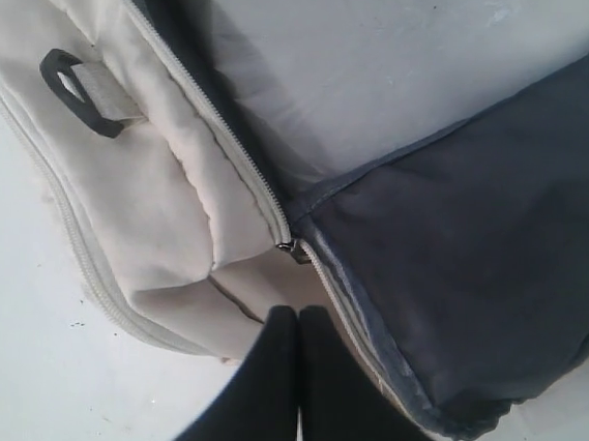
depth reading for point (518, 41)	31.1 cm.
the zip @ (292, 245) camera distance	24.7 cm.
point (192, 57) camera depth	27.7 cm.
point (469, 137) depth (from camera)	27.3 cm.
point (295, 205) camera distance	25.0 cm.
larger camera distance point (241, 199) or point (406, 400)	Point (406, 400).
